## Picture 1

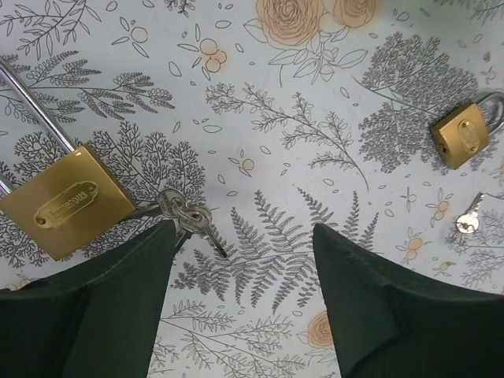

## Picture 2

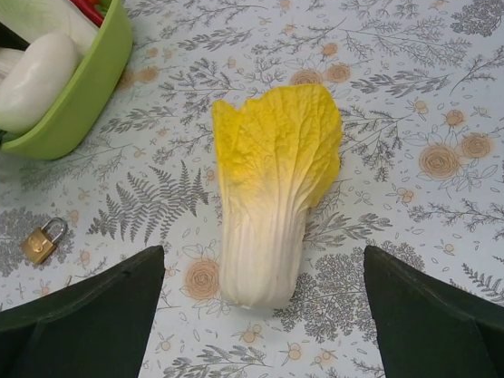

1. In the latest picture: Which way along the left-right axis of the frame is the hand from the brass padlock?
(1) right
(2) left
(1) right
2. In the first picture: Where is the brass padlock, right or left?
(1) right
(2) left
(1) right
